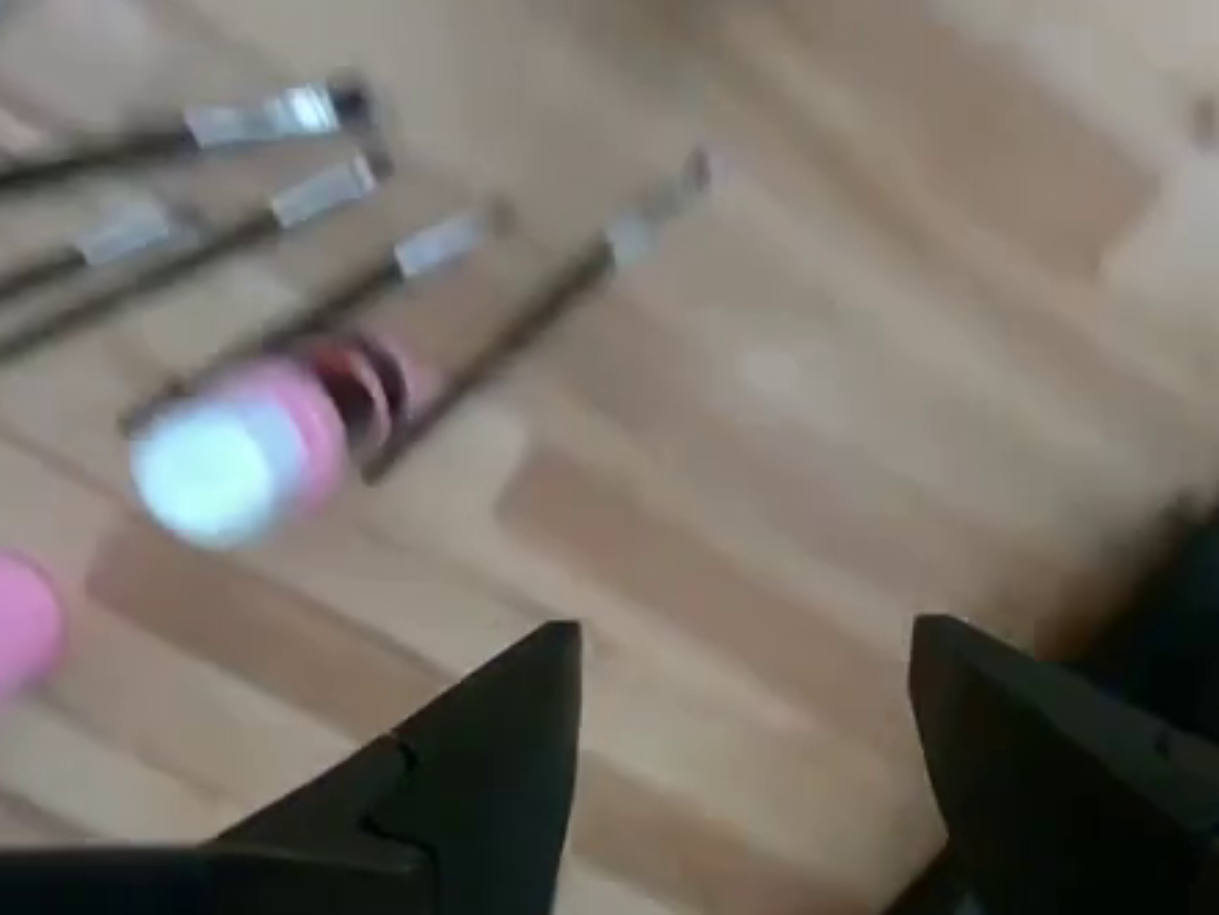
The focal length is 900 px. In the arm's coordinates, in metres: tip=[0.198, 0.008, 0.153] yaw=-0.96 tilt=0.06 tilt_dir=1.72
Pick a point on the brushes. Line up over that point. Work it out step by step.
Brushes: at (274, 224)
Where the gripper would land: (746, 368)
Gap right in the image ≈ -0.140 m
Gap up in the image ≈ 0.044 m
Image right, in the arm's axes = (cos(yaw), sin(yaw)) = (cos(-0.96), sin(-0.96)) = (0.574, -0.819)
Image up, in the arm's axes = (-sin(yaw), cos(yaw)) = (0.819, 0.574)
Move = gap right × image right + gap up × image up = -0.140 × (0.574, -0.819) + 0.044 × (0.819, 0.574) = (-0.044, 0.140) m
New position = tip + move = (0.198, 0.008) + (-0.044, 0.140) = (0.154, 0.148) m
Length of the move = √((-0.044)² + 0.140²) = 0.147 m
Lined up already (within 0.02 m)? 0.147 ≥ 0.02, so no
